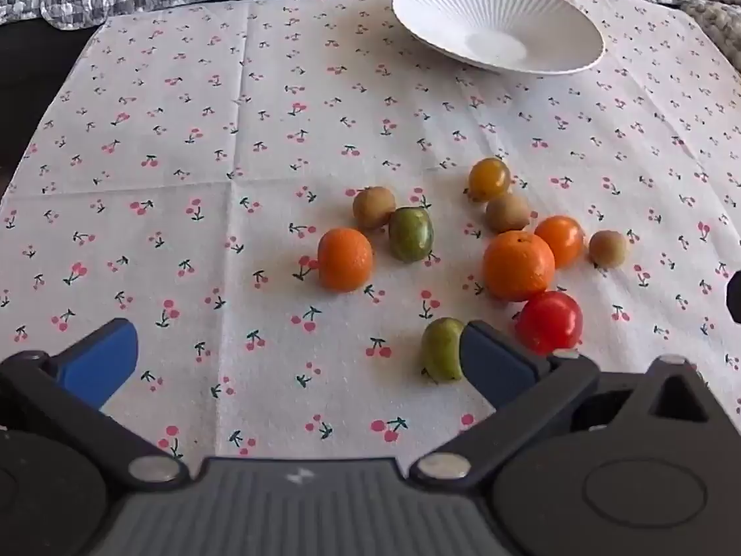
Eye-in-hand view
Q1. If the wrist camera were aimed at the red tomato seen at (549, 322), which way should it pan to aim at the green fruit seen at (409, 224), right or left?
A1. Left.

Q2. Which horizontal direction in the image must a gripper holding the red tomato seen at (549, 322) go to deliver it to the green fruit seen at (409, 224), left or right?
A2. Left.

